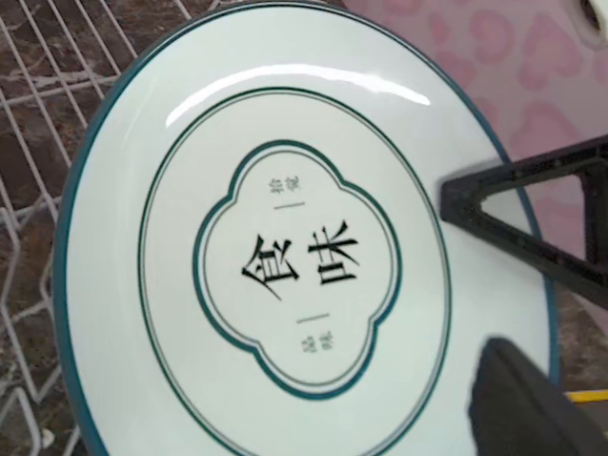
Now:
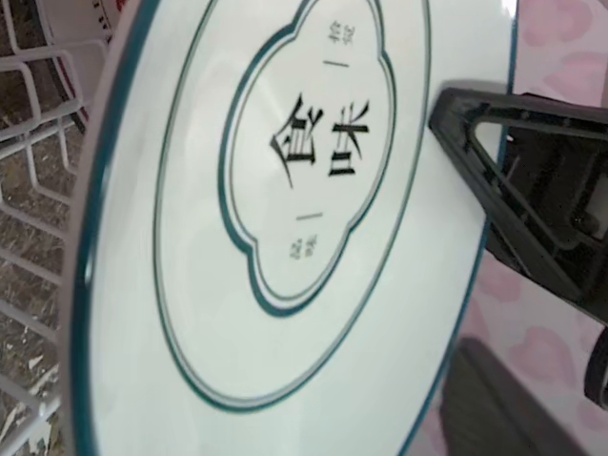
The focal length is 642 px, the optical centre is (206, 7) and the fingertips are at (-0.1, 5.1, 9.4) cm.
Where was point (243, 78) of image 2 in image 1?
[196, 241]
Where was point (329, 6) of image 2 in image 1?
[261, 172]
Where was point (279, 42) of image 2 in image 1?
[221, 209]
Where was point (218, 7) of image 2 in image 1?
[153, 209]
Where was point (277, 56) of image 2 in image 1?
[223, 218]
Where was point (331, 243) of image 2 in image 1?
[354, 335]
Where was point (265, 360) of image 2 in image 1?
[324, 434]
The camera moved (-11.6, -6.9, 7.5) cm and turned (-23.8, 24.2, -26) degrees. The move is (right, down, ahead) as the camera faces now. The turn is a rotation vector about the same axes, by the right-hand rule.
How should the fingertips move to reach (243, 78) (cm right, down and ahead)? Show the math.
Match in image 1: (196, 241)
Lens distortion: small
Without the rotation = (196, 241) rotated by (23.8, -24.2, 26) degrees = (-131, -114)
Parallax in x = -131 - 243 = -374 px
Pixels from centre = -131 - 206 = -337 px
Depth = (focal length * move right - pixels from centre * move ahead) / parallax = (642 * (-11.6) - (-337) * 7.5) / (-374) = (-7447.2 - (-2527.5)) / (-374) = -4919.7 / (-374) = 13.2 cm
Right of the camera = (x - centre x) * depth / focal length = (243 - 206) * 13.2 / 642 = 0.8 cm
Down from the camera = (y - centre y) * depth / focal length = (78 - 7) * 13.2 / 642 = 1.5 cm
Offset = (right, down, depth) - fingertips = (0.8, 1.5, 13.2) - (-0.1, 5.1, 9.4) = (0.9, -3.6, 3.8) cm
Between the fingers? no
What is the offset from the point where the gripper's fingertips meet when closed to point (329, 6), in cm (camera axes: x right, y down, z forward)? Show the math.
Match in image 1: (261, 172)
Lens distortion: small
Without the rotation = (261, 172) rotated by (23.8, -24.2, 26) degrees = (-33, -149)
Parallax in x = -33 - 329 = -362 px
Pixels from centre = -33 - 206 = -239 px
Depth = (focal length * move right - pixels from centre * move ahead) / parallax = (642 * (-11.6) - (-239) * 7.5) / (-362) = (-7447.2 - (-1792.5)) / (-362) = -5654.7 / (-362) = 15.6 cm
Right of the camera = (x - centre x) * depth / focal length = (329 - 206) * 15.6 / 642 = 3.0 cm
Down from the camera = (y - centre y) * depth / focal length = (6 - 7) * 15.6 / 642 = 0.0 cm
Offset = (right, down, depth) - fingertips = (3.0, 0.0, 15.6) - (-0.1, 5.1, 9.4) = (3.1, -5.1, 6.2) cm
Between the fingers? no
